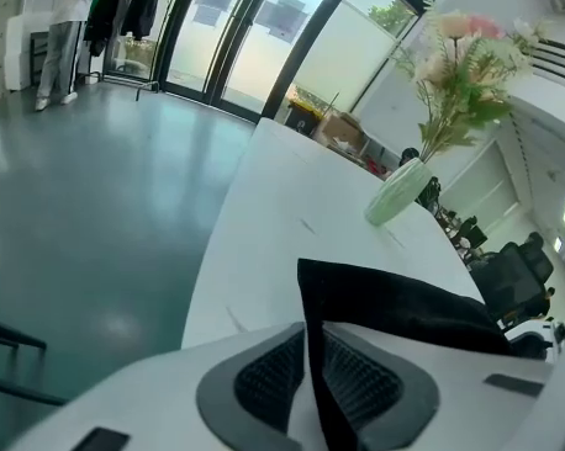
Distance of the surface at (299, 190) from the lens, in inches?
10.4 inches
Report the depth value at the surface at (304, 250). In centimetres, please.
18.9 centimetres
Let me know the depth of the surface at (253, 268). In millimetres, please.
153 millimetres
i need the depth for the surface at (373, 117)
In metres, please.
2.131 metres
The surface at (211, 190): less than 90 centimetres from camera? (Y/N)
N
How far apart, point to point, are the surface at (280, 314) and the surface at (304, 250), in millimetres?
73 millimetres
